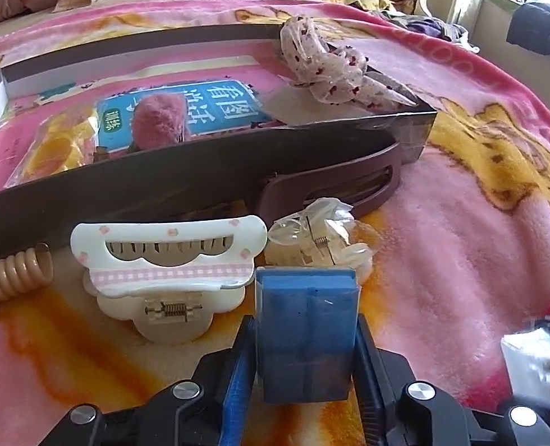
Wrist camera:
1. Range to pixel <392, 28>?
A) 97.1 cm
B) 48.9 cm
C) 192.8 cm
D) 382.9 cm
B) 48.9 cm
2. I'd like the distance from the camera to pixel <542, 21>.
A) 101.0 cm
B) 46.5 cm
A) 101.0 cm
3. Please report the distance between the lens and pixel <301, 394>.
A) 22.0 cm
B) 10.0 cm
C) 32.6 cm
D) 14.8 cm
B) 10.0 cm
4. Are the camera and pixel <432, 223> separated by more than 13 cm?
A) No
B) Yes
B) Yes
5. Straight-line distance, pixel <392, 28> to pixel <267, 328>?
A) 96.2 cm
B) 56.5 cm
B) 56.5 cm
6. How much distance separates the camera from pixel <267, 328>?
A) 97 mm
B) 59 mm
A) 97 mm
